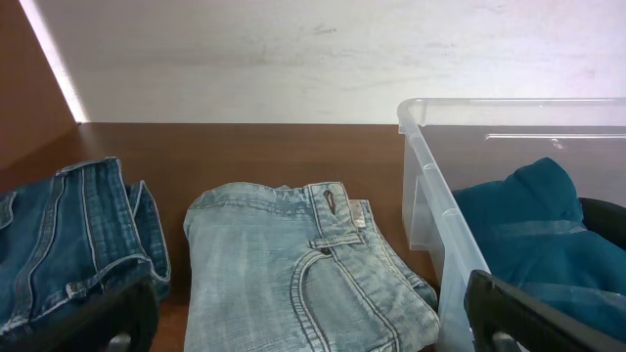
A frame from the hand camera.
- State the lateral offset of the container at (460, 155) with respect to the gripper tips.
a: left: 16.7 centimeters
b: right: 16.7 centimeters
- b
- In this image, is the dark garment at (83, 241) less than 40 centimeters from the tips of the fingers?
a: No
b: Yes
- b
- How much reach is still needed along the approach axis to get level with the container?
a: 6.2 centimeters
b: 10.1 centimeters
c: 16.3 centimeters
d: 26.5 centimeters
- d
